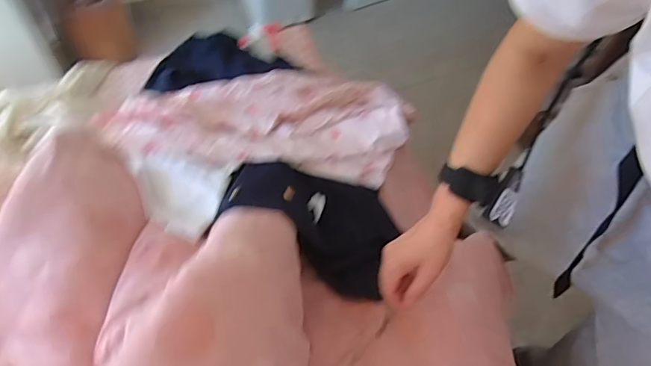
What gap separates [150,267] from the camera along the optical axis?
594mm

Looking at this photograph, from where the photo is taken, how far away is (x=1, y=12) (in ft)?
4.640

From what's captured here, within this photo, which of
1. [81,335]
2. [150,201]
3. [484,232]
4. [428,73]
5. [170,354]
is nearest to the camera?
[170,354]

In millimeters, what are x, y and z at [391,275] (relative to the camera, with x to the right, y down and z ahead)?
(78, 110, 534)

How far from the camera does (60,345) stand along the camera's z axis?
53.9 centimetres

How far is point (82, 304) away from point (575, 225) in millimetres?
628

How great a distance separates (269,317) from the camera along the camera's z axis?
1.728ft

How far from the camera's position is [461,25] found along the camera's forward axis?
7.372ft

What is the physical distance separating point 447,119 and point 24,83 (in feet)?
4.852

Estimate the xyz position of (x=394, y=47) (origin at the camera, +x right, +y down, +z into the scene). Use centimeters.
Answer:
(33.5, -65.7, 219.1)

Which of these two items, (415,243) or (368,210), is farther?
(368,210)

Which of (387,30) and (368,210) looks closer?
(368,210)

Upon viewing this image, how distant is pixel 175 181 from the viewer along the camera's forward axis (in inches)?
27.25

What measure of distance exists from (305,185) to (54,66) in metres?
1.444

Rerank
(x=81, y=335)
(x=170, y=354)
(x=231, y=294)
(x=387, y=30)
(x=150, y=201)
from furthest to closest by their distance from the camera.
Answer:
(x=387, y=30) > (x=150, y=201) > (x=81, y=335) > (x=231, y=294) > (x=170, y=354)

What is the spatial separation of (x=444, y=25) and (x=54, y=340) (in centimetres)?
215.0

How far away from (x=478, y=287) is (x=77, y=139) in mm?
667

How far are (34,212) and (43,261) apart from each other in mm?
71

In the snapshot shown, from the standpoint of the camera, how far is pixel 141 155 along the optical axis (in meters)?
0.704

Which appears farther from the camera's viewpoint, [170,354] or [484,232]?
[484,232]

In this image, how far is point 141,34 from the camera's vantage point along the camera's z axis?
6.355 ft

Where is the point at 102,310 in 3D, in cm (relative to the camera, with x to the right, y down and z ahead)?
(-28.1, 16.1, 57.0)

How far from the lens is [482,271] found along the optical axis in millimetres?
716
